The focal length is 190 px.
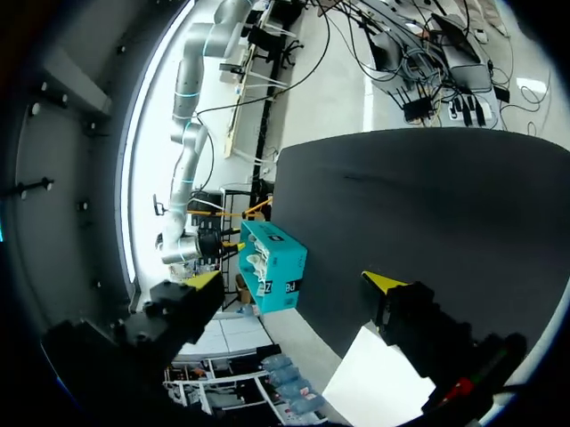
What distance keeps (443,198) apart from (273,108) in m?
3.474

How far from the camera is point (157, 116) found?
93.26 inches

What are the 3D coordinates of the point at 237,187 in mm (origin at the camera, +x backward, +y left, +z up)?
(-3347, 1000, 366)

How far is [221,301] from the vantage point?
101 millimetres

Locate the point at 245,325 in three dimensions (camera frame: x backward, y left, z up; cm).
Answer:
(-294.8, 87.2, -223.0)

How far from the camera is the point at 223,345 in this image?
2.300m

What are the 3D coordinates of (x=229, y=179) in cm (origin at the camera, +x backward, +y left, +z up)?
(-325.0, 113.0, 50.6)

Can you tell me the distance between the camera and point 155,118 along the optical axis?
7.742ft

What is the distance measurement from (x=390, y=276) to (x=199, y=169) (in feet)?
10.735

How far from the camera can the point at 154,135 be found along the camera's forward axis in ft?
7.972

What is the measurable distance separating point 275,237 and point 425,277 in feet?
1.889

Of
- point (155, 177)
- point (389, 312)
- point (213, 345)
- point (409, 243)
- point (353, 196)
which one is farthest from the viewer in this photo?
point (155, 177)

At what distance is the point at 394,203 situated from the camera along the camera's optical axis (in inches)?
15.30

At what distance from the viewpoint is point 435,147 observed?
0.291 m

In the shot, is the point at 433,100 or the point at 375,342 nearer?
the point at 375,342

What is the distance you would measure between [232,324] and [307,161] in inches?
134.25

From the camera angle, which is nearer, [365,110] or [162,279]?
[365,110]

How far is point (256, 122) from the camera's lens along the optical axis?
10.973 ft

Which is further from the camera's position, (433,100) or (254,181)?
(254,181)

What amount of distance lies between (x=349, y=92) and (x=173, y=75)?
3.148m

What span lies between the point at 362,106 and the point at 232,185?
2606 millimetres

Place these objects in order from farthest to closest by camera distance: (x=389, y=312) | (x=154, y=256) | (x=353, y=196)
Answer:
1. (x=154, y=256)
2. (x=353, y=196)
3. (x=389, y=312)

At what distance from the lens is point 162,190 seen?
8.858 ft
